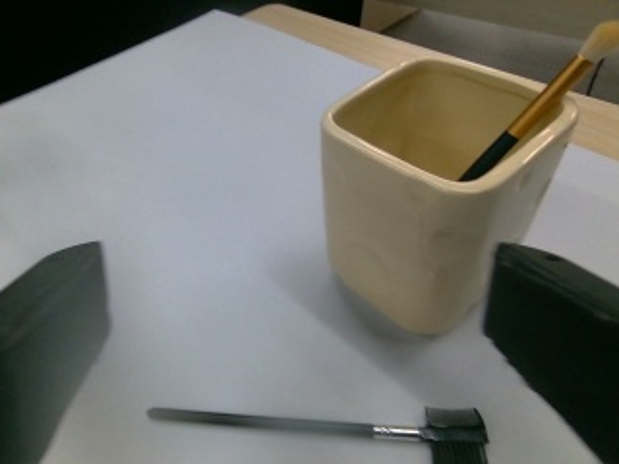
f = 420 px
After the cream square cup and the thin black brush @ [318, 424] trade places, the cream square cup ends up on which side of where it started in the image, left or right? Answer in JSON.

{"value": "left"}

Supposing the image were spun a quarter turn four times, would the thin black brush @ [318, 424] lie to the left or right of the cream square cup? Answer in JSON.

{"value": "left"}

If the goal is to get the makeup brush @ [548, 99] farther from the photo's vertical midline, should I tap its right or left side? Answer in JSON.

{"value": "left"}

